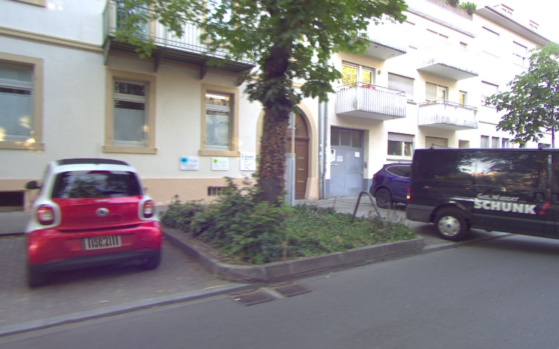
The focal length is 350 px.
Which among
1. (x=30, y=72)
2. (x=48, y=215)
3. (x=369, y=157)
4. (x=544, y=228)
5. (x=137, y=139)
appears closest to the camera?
(x=48, y=215)

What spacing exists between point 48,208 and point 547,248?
28.7 feet

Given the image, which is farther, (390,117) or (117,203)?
(390,117)

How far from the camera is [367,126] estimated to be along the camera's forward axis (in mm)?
15777

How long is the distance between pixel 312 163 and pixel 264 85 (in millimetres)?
8440

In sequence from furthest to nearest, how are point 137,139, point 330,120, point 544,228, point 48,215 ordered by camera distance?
1. point 330,120
2. point 137,139
3. point 544,228
4. point 48,215

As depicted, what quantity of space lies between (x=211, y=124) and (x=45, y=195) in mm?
10457

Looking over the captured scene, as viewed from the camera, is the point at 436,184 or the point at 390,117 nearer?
the point at 436,184

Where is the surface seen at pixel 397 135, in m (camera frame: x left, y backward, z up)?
(-5.83, -17.23, 1.86)

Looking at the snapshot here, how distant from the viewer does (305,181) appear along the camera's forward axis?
1400cm

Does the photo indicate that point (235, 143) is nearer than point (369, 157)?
Yes

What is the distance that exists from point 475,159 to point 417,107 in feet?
36.6

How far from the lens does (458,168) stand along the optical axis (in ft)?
25.0

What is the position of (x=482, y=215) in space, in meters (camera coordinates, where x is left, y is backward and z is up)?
(-4.20, -7.28, -0.82)

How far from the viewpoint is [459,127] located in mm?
20321

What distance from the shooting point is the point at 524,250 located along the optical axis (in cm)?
686

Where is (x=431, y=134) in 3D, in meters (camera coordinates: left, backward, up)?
(-8.18, -18.81, 2.07)

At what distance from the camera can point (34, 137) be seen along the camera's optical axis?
343 inches

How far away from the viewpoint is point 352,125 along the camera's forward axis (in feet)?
50.0

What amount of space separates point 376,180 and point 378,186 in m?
0.23

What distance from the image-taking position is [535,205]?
22.2 ft

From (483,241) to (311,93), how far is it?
16.1 feet

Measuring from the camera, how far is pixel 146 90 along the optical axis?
405 inches
